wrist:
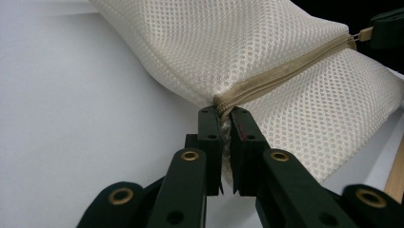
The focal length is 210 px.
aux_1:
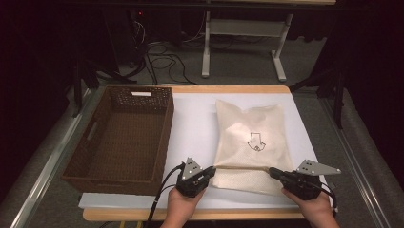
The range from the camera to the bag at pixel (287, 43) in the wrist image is 13.4 cm.
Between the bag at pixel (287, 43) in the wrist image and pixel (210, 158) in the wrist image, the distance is 9.9 cm.
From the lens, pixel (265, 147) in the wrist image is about 7.6 cm away.
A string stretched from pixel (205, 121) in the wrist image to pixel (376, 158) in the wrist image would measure 20.6 cm.
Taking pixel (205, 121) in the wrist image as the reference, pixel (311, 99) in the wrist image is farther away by 5.2 cm.
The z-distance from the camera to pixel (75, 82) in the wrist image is 18.6 cm.
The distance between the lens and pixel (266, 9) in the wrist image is 14.9 cm.
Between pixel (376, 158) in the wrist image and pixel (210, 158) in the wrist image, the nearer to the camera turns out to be pixel (210, 158) in the wrist image.
